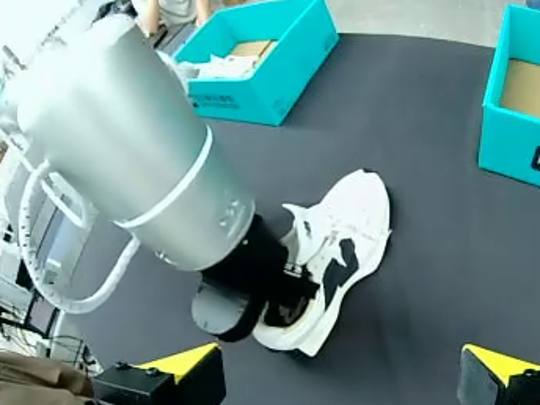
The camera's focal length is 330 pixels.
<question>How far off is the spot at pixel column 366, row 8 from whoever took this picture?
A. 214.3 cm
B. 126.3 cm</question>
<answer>A.</answer>
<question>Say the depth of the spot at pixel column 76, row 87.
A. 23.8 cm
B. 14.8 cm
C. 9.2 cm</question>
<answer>B.</answer>
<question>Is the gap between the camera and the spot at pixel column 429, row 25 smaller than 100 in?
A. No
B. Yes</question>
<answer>B.</answer>
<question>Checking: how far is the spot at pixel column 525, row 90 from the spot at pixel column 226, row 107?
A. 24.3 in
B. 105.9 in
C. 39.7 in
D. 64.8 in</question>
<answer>A.</answer>
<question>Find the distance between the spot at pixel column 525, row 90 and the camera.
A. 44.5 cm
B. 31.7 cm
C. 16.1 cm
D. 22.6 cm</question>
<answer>A.</answer>
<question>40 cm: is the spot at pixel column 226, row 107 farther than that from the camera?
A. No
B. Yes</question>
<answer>B.</answer>
